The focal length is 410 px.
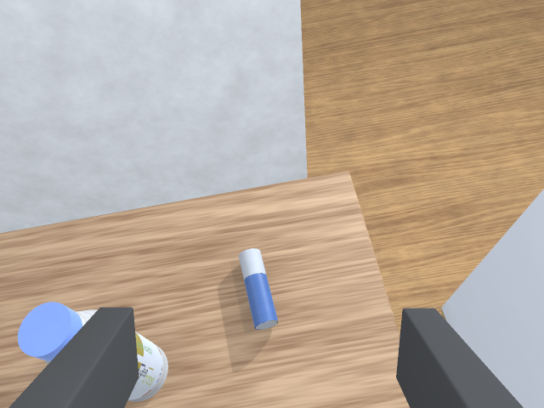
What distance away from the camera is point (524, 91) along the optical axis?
4.520ft

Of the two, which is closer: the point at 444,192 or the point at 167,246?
the point at 167,246

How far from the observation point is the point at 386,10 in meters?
1.668

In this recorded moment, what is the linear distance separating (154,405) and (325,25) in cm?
162.5

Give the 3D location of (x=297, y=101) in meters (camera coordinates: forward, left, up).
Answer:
(0.814, -0.052, 0.204)

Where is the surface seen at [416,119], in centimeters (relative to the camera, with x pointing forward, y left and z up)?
(136.0, -48.0, 28.2)

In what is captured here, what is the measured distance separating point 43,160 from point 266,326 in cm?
70.9

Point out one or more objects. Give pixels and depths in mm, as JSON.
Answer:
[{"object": "battery", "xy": [257, 289], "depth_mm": 357}, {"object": "bottle", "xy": [65, 323], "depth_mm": 227}]

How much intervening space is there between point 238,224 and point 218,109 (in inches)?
17.38

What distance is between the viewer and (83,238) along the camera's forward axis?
0.426 m

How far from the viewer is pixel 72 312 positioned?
0.773 ft

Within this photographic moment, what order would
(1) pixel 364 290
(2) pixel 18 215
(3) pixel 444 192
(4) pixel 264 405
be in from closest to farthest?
1. (4) pixel 264 405
2. (1) pixel 364 290
3. (2) pixel 18 215
4. (3) pixel 444 192

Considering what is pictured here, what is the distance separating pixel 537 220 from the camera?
59.2cm

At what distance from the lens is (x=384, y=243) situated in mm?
1142

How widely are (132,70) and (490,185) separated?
103.4cm

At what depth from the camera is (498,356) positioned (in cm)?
78.3

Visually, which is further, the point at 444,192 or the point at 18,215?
the point at 444,192

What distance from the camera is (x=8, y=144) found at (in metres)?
0.797
